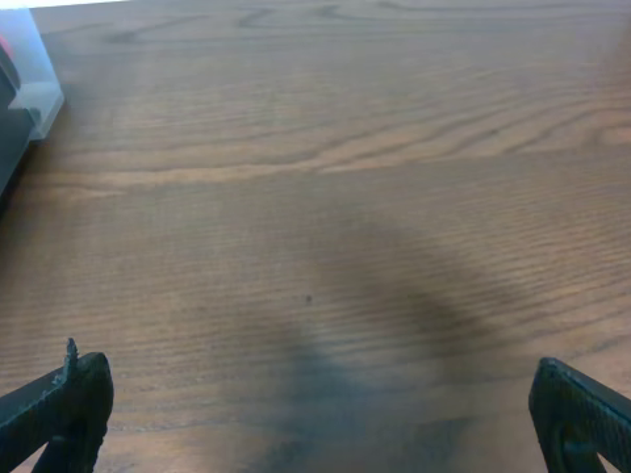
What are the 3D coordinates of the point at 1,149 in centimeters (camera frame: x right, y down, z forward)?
(-22.1, -6.2, 30.0)

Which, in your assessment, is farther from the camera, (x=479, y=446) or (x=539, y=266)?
(x=539, y=266)

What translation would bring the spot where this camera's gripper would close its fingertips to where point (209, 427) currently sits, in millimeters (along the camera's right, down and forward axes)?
(-52, 58, 111)

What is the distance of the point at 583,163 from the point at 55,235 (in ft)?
1.244

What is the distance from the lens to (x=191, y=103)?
0.378m

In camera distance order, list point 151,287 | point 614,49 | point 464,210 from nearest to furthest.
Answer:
point 151,287
point 464,210
point 614,49

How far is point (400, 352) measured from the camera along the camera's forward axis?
0.746ft

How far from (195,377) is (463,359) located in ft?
0.462

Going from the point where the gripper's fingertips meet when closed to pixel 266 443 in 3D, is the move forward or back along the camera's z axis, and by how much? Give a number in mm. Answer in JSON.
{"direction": "forward", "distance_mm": 106}

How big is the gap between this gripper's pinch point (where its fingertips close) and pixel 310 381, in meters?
0.130

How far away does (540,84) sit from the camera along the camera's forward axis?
381 mm

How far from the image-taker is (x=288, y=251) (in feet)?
0.890

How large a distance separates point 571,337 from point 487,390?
0.197 feet

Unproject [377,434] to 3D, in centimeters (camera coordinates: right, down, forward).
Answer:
(3.0, 9.4, 20.2)

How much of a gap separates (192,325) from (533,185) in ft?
0.815

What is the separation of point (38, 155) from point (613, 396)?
392 mm

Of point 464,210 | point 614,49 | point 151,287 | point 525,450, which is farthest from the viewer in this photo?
point 614,49

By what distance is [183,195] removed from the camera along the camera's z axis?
0.306 m

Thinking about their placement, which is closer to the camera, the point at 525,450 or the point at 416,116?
the point at 525,450

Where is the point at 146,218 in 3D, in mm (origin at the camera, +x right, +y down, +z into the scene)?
(-116, -12, 293)

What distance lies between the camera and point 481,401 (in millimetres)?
210

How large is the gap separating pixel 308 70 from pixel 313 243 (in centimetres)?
20.9

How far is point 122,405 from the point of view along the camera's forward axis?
214 millimetres

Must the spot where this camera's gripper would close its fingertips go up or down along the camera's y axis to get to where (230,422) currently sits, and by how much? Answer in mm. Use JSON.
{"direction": "down", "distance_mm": 56}

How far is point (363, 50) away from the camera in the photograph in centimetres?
42.8

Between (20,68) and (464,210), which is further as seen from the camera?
(20,68)

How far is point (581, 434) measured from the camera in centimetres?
7.8
